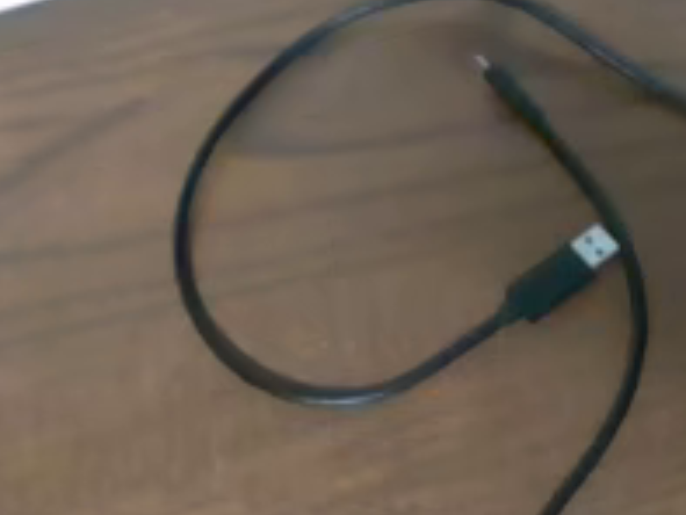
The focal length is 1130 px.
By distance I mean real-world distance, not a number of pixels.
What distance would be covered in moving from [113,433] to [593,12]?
232 mm

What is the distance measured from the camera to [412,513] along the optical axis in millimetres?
356

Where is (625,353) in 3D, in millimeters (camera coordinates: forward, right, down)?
(362, 93, 31)

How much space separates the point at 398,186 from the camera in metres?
0.409

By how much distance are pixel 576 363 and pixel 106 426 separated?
16.3 centimetres

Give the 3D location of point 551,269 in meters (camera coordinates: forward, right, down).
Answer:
(0.375, 0.070, 0.004)

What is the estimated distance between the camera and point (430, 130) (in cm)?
41.6

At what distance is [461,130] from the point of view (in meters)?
0.413

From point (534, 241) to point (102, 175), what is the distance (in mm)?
167

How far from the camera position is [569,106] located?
40.7 centimetres

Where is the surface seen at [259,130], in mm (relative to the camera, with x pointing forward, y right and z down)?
(433, -30, -47)

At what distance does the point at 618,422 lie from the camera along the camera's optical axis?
352 mm

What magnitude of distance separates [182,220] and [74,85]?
0.273 ft

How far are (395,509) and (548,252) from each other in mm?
102

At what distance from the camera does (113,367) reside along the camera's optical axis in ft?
1.327

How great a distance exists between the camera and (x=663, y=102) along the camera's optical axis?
39.9 centimetres

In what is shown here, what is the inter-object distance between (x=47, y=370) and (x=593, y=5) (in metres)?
0.240

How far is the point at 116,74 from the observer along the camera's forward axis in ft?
1.511
